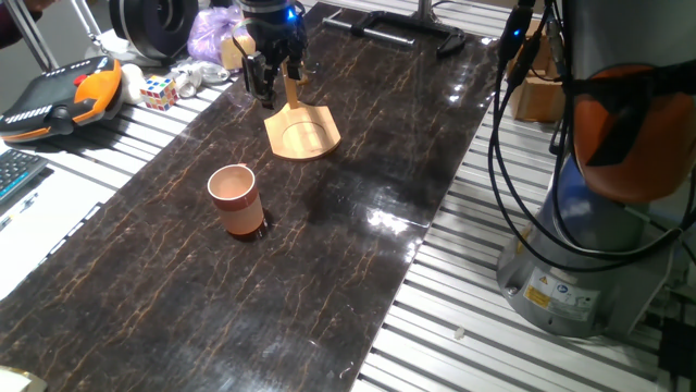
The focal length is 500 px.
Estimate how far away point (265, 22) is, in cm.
69.8
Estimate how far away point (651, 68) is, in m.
0.441
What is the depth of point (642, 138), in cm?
46.1
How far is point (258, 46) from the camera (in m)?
0.731
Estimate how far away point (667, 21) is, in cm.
42.5
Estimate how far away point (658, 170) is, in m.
0.467
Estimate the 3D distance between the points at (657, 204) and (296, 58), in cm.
56.5
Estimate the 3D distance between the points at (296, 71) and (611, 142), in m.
0.524
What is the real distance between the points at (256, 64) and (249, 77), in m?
0.027
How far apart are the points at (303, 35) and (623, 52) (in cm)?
49.9
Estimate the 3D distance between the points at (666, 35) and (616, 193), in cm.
15.1
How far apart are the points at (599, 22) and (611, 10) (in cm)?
1.4
